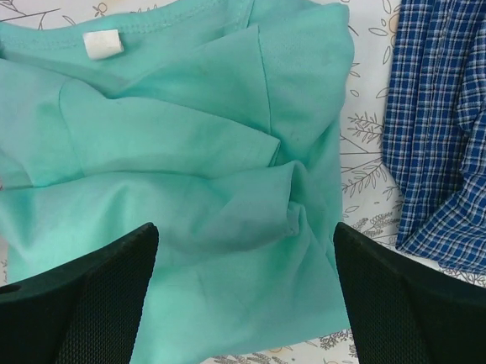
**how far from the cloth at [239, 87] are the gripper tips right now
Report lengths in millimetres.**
91 millimetres

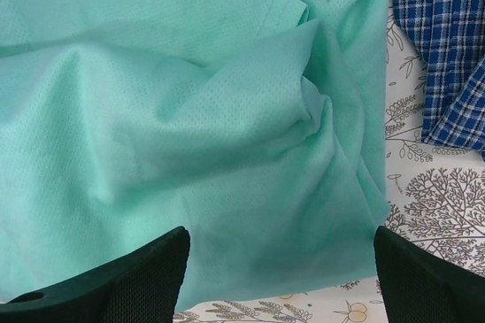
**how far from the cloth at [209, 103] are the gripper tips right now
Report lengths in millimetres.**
62 millimetres

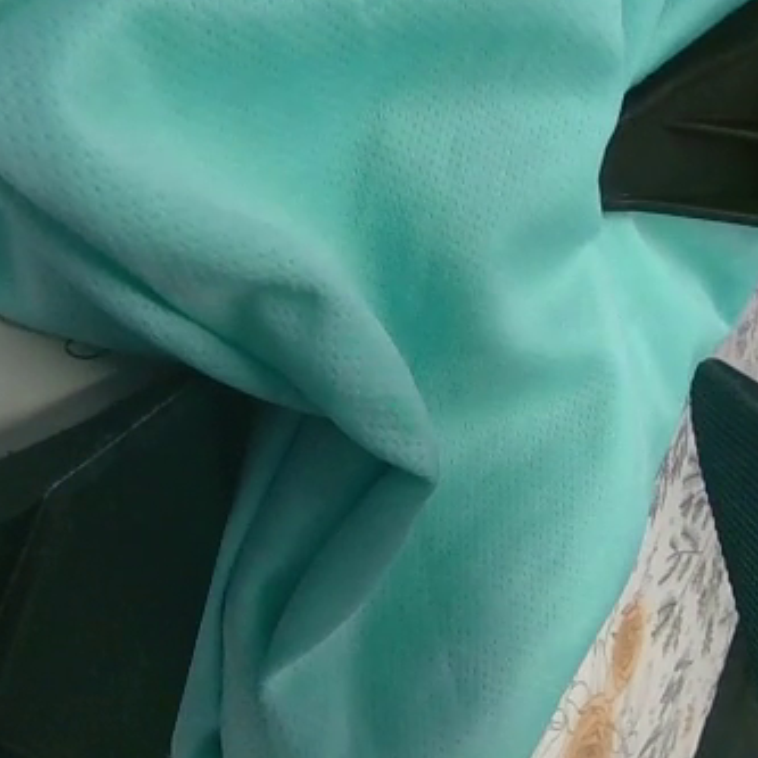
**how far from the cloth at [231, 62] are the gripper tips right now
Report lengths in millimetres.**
64 millimetres

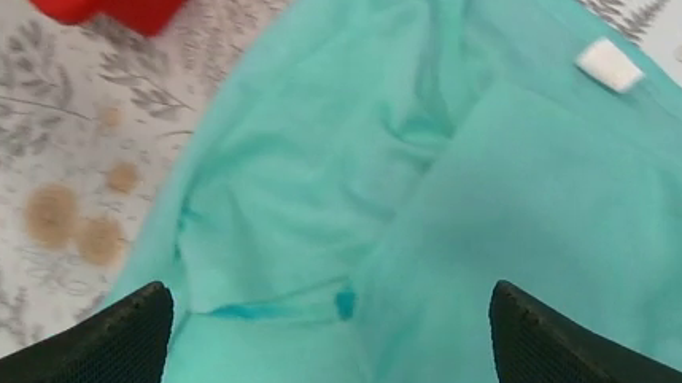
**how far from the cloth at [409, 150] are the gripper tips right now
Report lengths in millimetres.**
175 millimetres

